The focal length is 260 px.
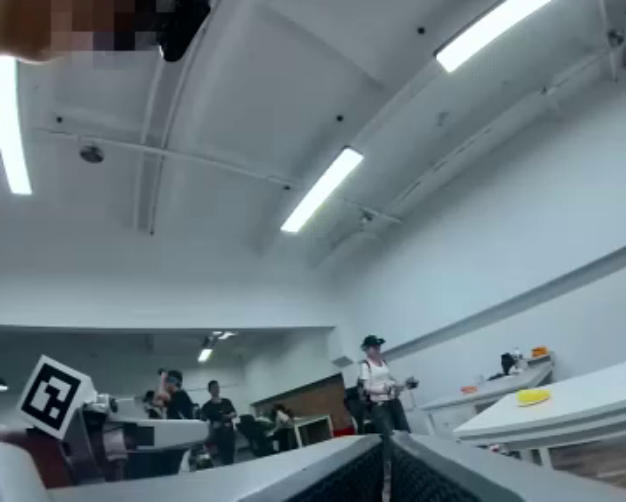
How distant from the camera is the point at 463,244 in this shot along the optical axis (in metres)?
2.686

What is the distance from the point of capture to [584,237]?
5.238 ft

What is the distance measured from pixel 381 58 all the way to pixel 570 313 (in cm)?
284.5

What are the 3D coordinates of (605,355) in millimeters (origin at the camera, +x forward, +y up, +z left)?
(1265, -812, -2495)

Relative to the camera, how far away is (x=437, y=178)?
9.668 ft

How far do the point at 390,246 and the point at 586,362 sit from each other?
2.807m

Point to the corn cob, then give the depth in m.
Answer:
(530, 397), 0.737 m

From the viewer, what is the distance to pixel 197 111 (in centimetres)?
231.9

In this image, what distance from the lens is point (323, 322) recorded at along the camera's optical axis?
13.260ft

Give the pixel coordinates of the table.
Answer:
(607, 387)

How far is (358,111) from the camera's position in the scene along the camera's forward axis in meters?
2.534

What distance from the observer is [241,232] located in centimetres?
389.6

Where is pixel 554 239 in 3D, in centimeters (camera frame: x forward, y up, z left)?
(183.7, 21.1, -222.1)

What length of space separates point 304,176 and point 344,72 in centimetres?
126.9

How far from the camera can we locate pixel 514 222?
87.10 inches

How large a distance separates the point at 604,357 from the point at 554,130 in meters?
2.325

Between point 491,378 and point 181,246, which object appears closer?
point 491,378

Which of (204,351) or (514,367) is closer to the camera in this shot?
(514,367)
